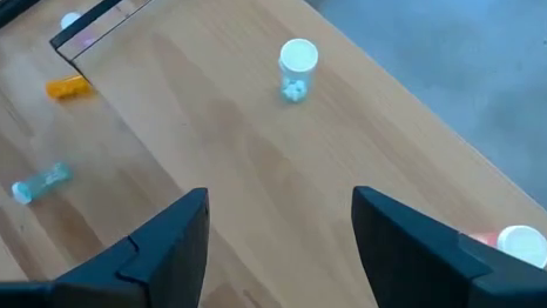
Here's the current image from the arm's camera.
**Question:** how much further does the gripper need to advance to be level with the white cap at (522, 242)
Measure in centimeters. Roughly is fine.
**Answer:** roughly 9 cm

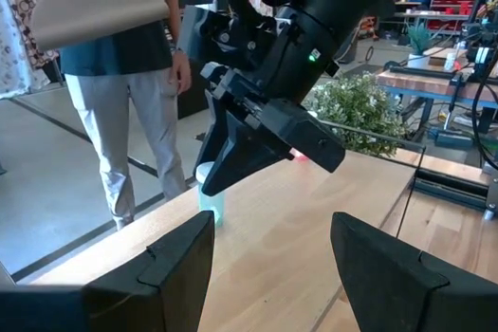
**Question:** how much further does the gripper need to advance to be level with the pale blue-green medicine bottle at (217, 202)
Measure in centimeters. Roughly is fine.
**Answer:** roughly 15 cm

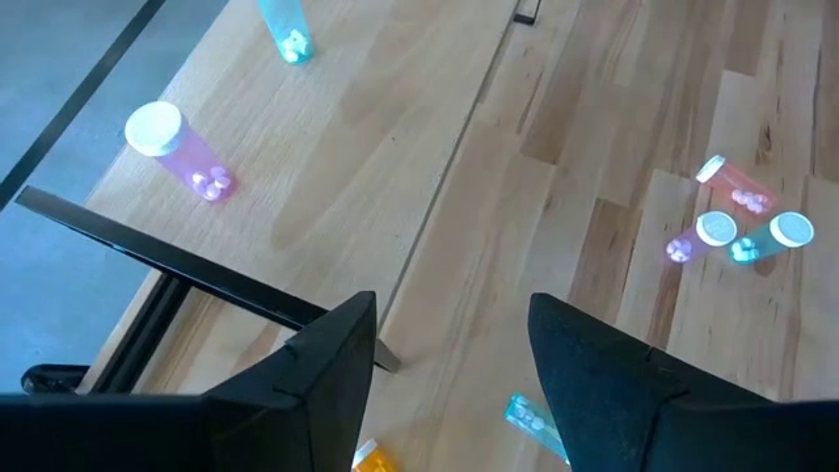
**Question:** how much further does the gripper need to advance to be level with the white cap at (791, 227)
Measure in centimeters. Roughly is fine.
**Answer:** roughly 20 cm

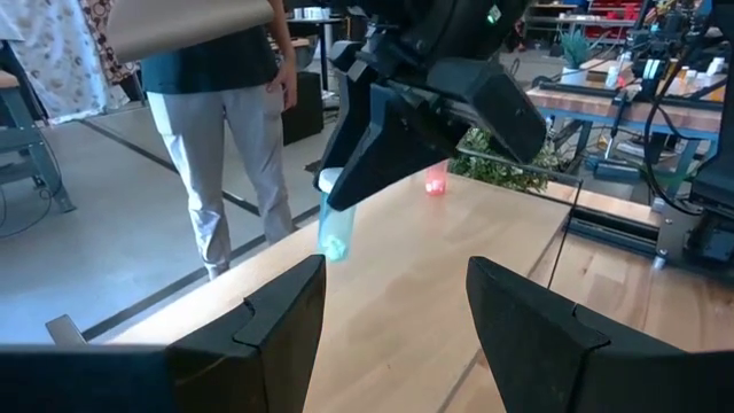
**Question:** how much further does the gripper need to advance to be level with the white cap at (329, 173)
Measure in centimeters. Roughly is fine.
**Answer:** roughly 13 cm

